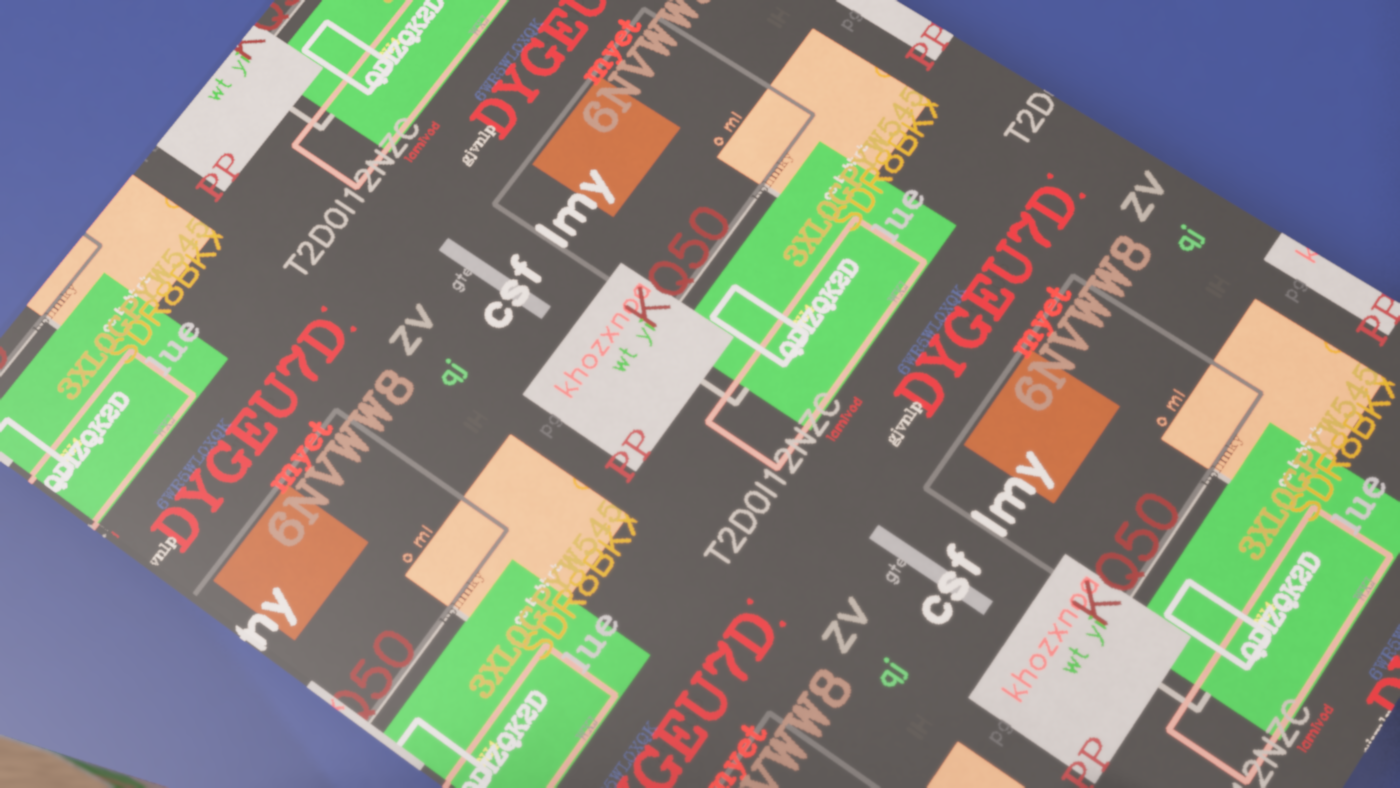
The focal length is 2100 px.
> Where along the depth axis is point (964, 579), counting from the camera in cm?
27.2cm
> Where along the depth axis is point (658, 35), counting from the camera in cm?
29.7cm
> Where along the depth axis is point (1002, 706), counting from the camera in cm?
26.7cm
